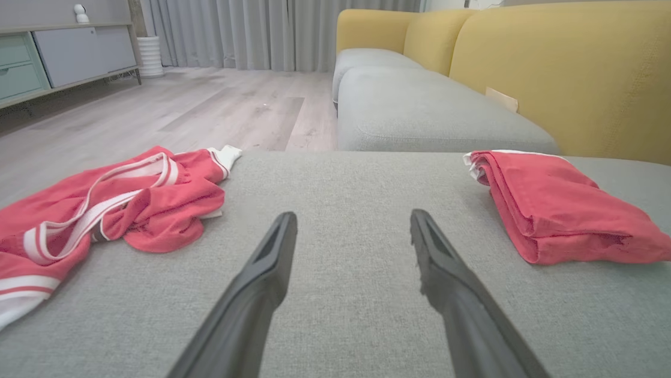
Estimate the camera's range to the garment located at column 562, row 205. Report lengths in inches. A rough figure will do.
10
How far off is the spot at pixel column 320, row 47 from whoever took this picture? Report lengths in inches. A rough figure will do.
143
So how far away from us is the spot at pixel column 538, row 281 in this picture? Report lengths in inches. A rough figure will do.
10
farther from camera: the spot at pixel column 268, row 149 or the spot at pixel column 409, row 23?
spot at pixel column 409, row 23
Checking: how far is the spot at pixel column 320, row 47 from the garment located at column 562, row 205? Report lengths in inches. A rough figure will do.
151
